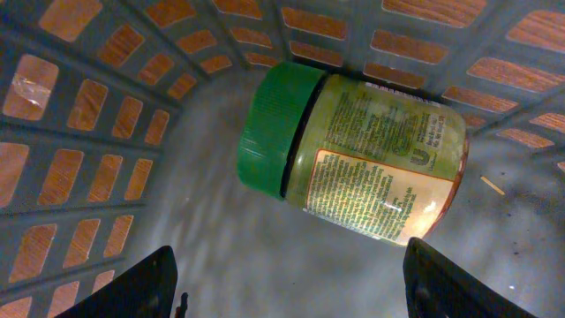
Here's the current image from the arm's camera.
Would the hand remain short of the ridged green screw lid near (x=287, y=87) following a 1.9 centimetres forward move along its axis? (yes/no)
Yes.
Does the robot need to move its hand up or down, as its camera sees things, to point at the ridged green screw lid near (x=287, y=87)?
Up.
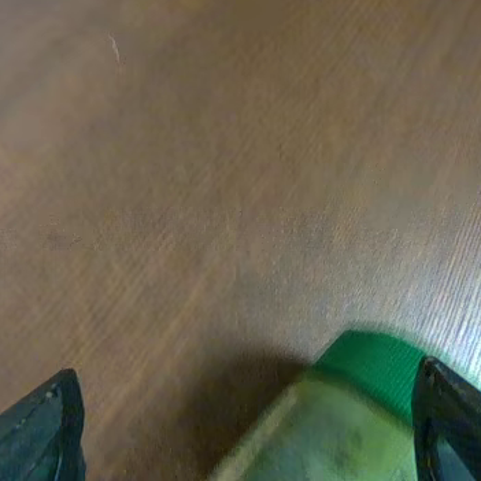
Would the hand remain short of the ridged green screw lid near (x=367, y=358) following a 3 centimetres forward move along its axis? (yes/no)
Yes.
